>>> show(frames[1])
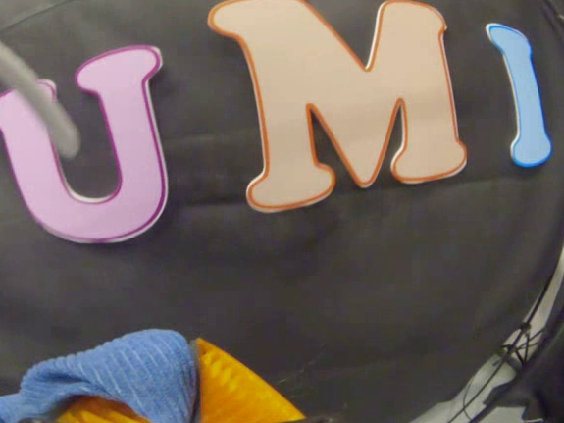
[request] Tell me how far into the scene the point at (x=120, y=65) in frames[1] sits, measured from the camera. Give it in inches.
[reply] 12.5
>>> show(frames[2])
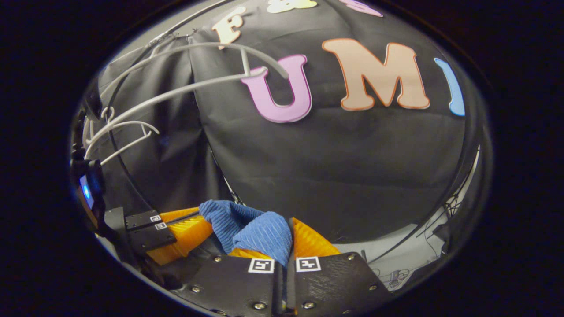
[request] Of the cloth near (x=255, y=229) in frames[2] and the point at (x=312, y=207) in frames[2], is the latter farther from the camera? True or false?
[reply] True.
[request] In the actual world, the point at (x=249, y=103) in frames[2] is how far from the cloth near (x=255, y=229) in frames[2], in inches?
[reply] 22.1
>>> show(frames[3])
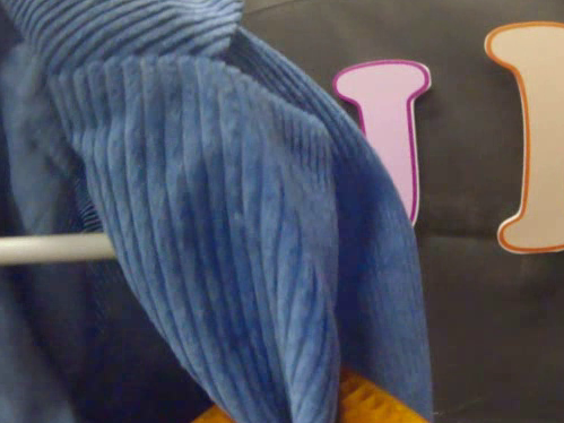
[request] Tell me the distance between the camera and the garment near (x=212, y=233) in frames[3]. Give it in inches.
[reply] 3.3
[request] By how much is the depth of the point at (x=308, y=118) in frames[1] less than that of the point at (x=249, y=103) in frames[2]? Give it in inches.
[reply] 6.7
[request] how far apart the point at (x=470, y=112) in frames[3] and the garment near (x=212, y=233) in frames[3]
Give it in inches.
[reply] 15.1
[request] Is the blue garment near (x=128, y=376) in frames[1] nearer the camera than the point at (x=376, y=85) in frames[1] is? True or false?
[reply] True.
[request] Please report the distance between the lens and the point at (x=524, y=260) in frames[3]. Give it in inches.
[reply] 14.2
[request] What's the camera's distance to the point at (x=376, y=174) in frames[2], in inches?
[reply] 19.1
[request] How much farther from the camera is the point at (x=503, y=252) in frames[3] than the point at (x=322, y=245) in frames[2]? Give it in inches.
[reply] 11.2
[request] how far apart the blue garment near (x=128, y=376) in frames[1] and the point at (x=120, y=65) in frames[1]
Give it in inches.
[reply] 15.4
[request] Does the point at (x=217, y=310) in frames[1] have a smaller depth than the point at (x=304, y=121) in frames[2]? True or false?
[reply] True.
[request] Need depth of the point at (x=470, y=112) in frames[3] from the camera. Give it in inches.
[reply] 14.1
